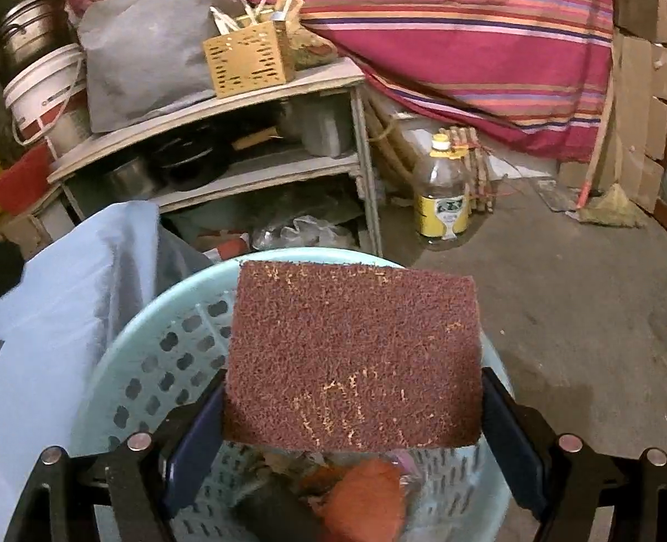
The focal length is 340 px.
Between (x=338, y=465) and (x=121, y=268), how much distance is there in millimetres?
311

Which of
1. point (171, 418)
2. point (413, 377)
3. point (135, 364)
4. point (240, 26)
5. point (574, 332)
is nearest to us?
point (171, 418)

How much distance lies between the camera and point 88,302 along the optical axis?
0.278 metres

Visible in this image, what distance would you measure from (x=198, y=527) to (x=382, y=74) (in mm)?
1073

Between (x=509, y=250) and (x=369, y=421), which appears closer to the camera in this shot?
(x=369, y=421)

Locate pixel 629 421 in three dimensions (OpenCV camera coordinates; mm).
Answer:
(661, 331, 489)

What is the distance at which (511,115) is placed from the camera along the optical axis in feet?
3.034

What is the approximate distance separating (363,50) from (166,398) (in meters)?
0.924

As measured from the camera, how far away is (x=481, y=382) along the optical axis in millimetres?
97

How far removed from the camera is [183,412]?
8.1 cm

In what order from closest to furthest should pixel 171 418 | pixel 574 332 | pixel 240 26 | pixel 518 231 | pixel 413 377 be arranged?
pixel 171 418 < pixel 413 377 < pixel 240 26 < pixel 574 332 < pixel 518 231

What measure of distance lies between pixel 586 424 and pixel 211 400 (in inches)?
30.61

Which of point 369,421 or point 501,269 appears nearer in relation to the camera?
point 369,421

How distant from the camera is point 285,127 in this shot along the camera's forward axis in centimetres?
75.3

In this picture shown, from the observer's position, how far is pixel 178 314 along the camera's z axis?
0.232 m

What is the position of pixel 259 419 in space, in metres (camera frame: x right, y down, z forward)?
(-0.023, 0.044, 0.094)

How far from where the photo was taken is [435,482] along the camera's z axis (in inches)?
8.25

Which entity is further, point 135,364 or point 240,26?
point 240,26

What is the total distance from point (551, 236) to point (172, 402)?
1137 mm

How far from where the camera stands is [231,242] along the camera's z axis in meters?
0.916

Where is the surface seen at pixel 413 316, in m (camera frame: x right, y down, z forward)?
(0.026, 0.015, 0.108)

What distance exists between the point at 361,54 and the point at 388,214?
538 mm

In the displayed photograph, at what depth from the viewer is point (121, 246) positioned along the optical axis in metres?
0.365
